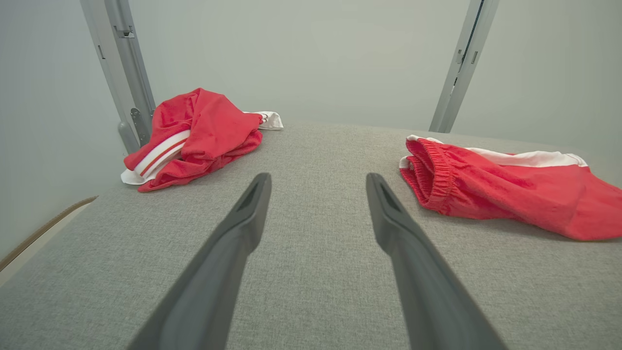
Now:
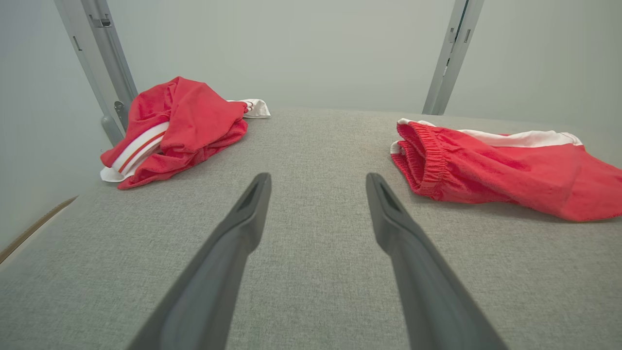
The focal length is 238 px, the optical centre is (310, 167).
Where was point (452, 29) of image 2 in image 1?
[459, 51]
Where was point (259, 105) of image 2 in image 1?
[273, 117]
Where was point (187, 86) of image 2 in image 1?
[208, 97]
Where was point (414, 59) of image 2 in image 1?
[422, 78]
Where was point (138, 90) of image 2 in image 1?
[155, 98]
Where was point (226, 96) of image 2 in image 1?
[242, 108]
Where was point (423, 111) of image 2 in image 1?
[430, 128]
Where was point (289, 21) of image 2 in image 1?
[303, 39]
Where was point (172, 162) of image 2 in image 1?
[192, 168]
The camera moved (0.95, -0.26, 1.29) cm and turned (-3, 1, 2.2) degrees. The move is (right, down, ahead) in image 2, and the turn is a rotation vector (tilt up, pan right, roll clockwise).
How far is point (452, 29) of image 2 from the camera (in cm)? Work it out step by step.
Match in image 1: (459, 51)
Lens distortion: small
With the camera's turn undone = (459, 51) rotated by (3, -1, -2.2) degrees = (452, 31)
Shift in y = 31 - 29 = 2 px, too small to triangulate
Estimated depth ≈ 65.4 cm
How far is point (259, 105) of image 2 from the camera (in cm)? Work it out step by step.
Match in image 1: (273, 117)
Lens distortion: small
With the camera's turn undone = (273, 117) rotated by (3, -1, -2.2) degrees = (266, 105)
Shift in x = 266 - 259 = 7 px, too small to triangulate
Estimated depth ≈ 41.7 cm
